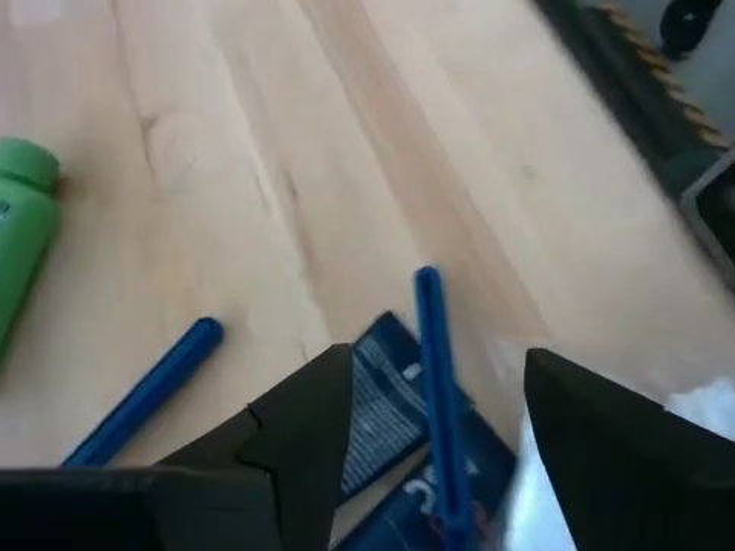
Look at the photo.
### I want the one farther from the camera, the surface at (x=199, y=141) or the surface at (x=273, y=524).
The surface at (x=199, y=141) is deeper.

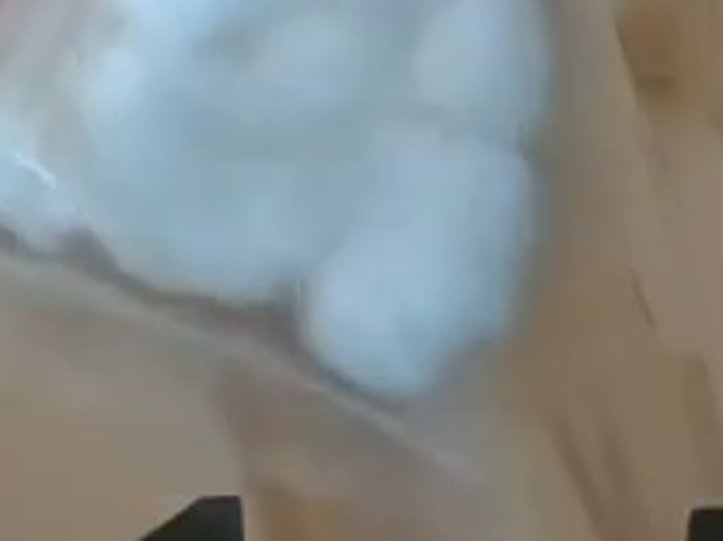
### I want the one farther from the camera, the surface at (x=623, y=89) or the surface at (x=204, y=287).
The surface at (x=623, y=89) is deeper.

